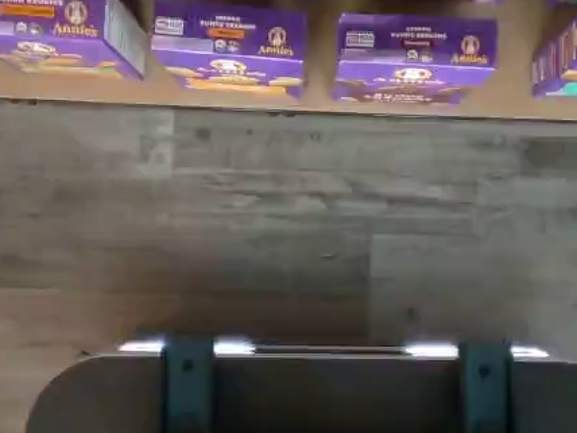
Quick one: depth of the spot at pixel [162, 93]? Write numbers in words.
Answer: ninety-four centimetres
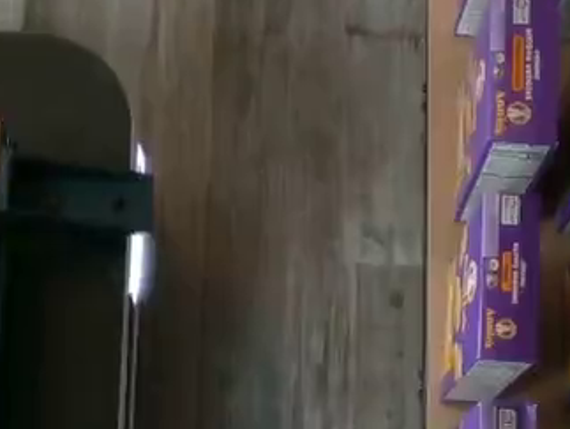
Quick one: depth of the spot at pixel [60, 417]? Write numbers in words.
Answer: seventy-two centimetres
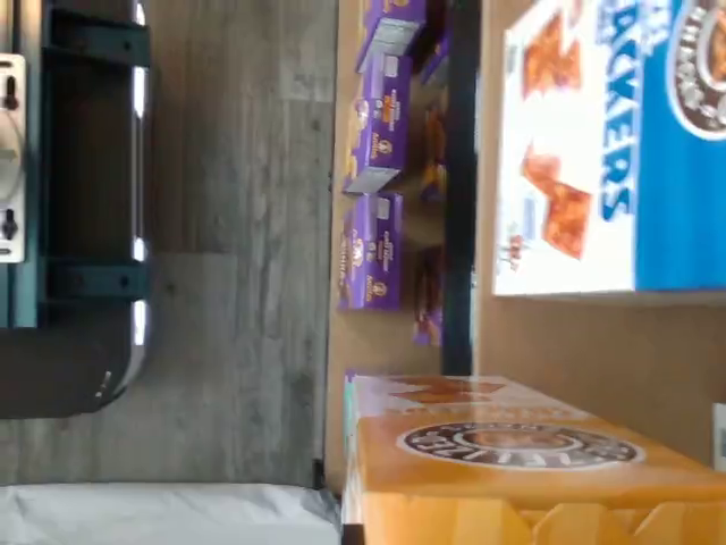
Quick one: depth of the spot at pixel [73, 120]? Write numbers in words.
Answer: seventy centimetres
